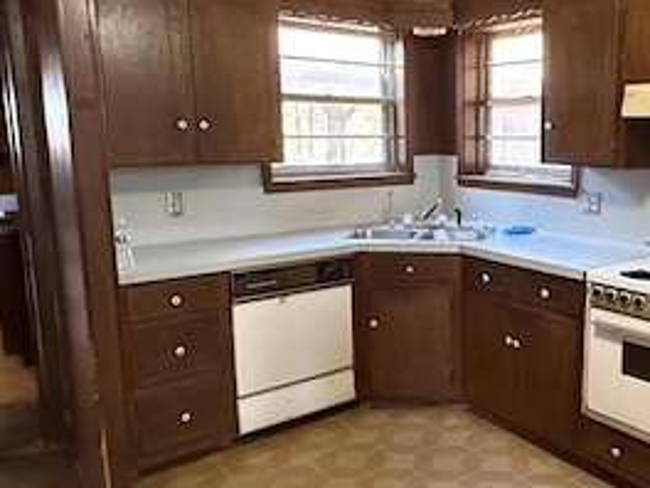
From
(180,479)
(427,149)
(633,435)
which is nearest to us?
(633,435)

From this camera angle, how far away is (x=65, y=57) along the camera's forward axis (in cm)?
257

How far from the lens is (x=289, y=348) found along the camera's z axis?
3309mm

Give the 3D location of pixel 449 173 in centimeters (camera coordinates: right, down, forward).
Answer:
(84, -46, 410)

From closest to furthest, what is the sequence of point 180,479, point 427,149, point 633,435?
point 633,435 → point 180,479 → point 427,149

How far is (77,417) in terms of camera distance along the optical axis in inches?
123

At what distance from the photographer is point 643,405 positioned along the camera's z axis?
2291 millimetres

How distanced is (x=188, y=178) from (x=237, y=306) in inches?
31.5

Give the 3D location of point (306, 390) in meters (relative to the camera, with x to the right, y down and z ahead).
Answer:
(-0.04, 0.74, 3.39)

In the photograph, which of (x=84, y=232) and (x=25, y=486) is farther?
(x=25, y=486)

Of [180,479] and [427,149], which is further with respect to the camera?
[427,149]

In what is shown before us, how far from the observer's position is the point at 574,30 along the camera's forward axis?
275cm

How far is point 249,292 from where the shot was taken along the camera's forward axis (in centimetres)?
319

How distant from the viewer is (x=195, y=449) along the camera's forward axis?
3.21m

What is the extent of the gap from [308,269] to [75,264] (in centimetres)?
100

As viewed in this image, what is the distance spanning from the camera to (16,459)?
3484mm

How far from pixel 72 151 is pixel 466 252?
1.75 meters

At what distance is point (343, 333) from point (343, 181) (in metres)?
0.94

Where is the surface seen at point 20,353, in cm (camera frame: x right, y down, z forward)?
(-190, 72, 498)

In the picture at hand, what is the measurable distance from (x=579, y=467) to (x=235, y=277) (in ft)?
5.92

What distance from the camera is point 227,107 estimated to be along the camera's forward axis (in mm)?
3344

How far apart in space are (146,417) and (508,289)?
1.69 meters

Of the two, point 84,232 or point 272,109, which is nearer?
point 84,232
